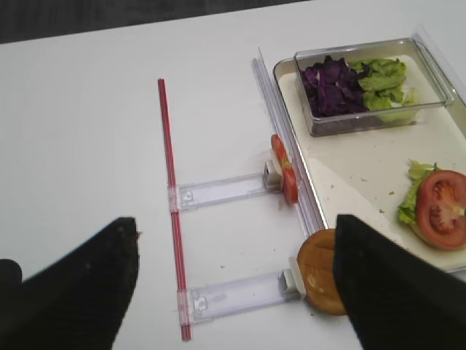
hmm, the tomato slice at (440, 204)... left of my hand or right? right
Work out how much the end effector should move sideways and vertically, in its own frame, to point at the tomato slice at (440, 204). 24.8 centimetres right, 13.8 centimetres down
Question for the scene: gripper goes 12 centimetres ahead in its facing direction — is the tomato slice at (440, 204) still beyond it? yes
